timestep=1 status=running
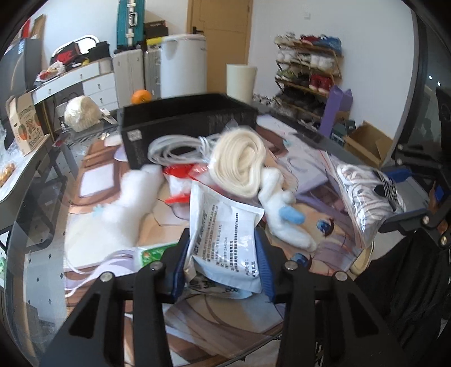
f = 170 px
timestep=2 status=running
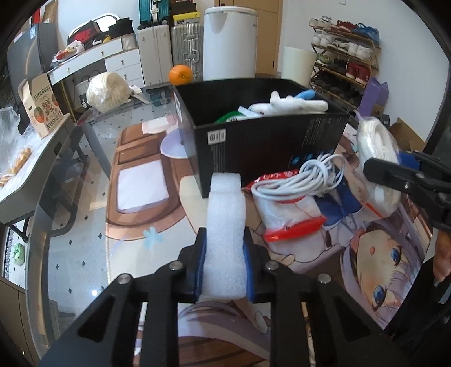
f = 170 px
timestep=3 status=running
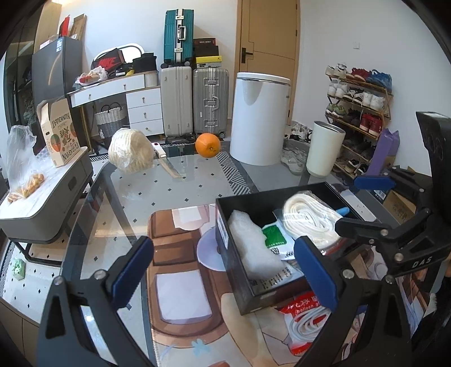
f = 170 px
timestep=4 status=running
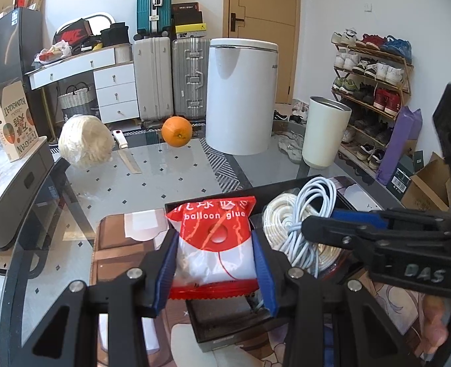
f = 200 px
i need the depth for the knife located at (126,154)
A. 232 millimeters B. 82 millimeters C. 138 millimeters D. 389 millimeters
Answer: D
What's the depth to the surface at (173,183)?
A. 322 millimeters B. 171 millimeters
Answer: A
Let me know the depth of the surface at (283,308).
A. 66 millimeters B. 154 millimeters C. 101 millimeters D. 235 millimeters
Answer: A
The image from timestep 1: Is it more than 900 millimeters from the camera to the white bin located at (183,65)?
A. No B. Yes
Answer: A
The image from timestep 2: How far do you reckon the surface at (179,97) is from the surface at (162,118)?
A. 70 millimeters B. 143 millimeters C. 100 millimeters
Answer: B
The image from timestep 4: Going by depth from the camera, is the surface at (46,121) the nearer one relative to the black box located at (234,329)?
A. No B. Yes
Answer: A
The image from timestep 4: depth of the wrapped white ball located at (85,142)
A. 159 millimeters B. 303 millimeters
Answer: B
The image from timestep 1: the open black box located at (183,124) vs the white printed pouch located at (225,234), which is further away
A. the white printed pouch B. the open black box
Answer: B
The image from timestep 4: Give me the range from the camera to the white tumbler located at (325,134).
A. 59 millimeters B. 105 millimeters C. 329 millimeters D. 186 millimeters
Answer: C
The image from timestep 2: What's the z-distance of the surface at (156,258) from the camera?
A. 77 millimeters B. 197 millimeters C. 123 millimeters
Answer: C
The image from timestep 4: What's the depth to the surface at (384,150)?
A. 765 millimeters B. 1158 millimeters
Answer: B
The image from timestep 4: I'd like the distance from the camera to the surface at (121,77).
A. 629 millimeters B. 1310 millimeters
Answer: B
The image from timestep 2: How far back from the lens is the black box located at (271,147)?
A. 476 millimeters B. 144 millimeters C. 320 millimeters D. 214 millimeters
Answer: B
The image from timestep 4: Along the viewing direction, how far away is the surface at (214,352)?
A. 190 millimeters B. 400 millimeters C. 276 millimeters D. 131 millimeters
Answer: D
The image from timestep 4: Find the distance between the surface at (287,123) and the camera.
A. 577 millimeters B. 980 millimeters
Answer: A
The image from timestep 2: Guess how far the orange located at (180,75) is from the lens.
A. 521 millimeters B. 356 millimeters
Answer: B
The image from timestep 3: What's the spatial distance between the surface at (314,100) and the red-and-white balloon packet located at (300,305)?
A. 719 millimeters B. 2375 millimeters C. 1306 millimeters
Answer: B
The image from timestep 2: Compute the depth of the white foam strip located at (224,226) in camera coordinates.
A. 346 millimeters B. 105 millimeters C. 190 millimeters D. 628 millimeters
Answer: B
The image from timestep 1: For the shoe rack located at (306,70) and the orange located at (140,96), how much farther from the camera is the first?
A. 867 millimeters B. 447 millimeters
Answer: A
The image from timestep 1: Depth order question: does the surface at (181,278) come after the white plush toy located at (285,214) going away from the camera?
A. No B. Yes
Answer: A
